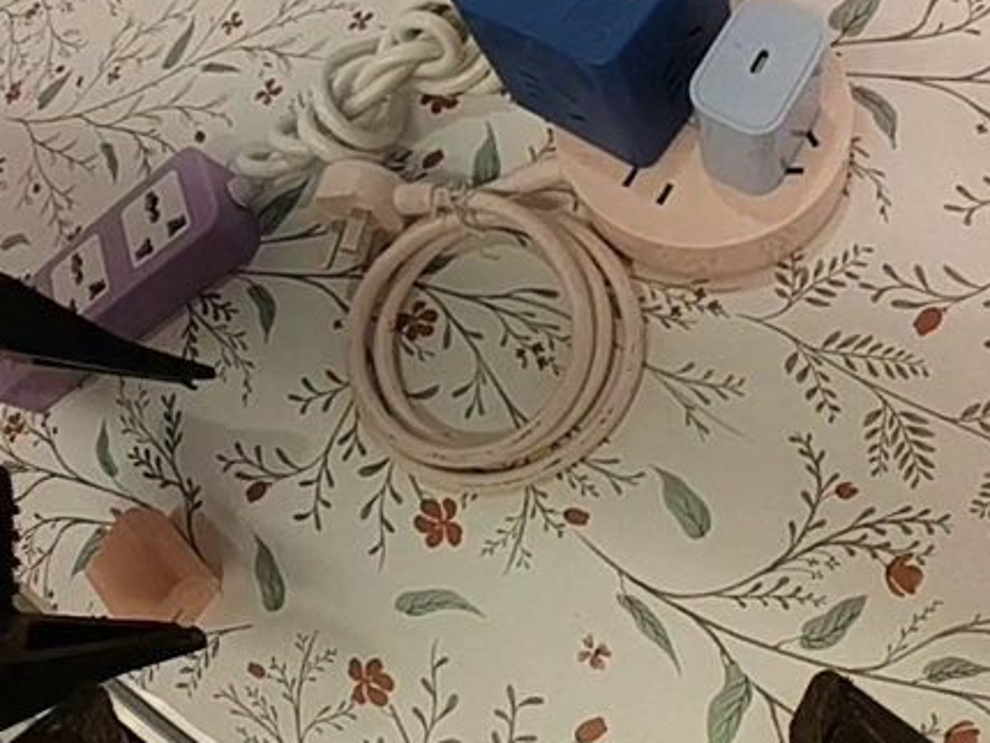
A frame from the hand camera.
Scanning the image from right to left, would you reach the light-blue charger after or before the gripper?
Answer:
before
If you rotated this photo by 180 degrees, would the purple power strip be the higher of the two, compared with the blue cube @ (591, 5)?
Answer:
yes
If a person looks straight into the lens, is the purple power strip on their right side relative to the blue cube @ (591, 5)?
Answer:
yes
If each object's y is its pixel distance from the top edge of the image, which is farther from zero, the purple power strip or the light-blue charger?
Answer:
the purple power strip
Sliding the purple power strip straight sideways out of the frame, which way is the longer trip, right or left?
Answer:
right
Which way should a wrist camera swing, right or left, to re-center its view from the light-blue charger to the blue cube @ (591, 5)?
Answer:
left
